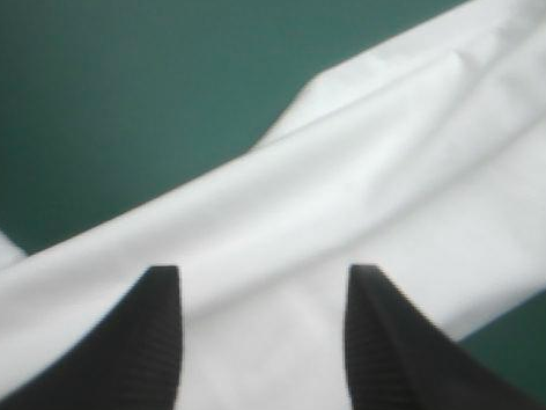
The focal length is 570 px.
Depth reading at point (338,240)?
28.2 cm
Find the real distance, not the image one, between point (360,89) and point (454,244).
9.1 cm
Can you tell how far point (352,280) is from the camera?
11.1 cm
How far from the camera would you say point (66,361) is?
8.3 cm
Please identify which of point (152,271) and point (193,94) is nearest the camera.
Point (152,271)
